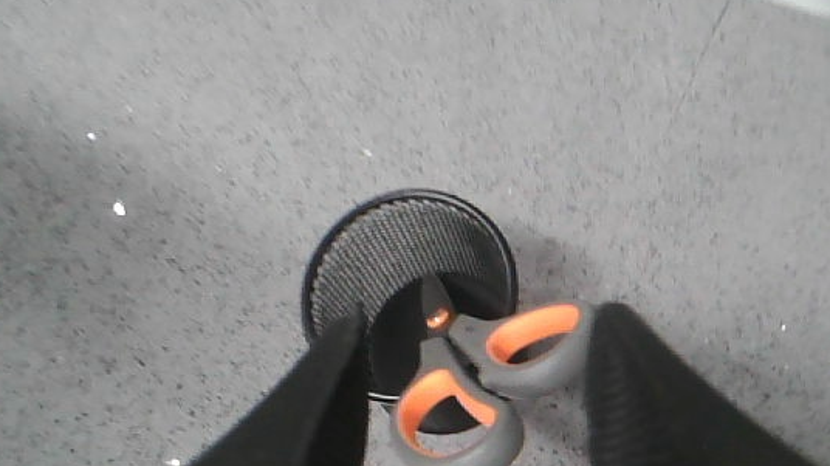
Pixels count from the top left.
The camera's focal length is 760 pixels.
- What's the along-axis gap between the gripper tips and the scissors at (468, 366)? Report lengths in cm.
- 12.5 centimeters from the fingertips.
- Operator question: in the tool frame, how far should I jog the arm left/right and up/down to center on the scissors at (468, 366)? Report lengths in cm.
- It's 0.3 centimeters left and 9.0 centimeters down.
